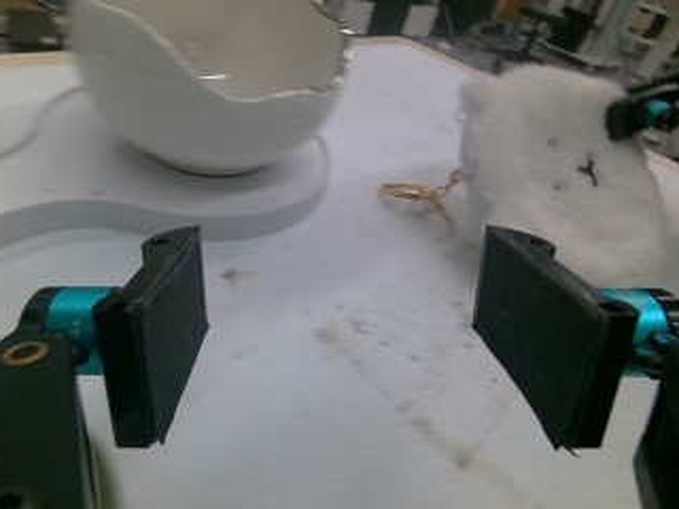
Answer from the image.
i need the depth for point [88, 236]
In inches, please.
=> 8.0
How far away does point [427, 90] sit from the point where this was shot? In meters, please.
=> 0.523
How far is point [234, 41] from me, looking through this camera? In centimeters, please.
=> 28.4
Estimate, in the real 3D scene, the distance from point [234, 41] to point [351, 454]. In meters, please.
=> 0.248
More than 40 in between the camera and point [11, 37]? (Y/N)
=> Y.
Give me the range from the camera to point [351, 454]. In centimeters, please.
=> 15.9
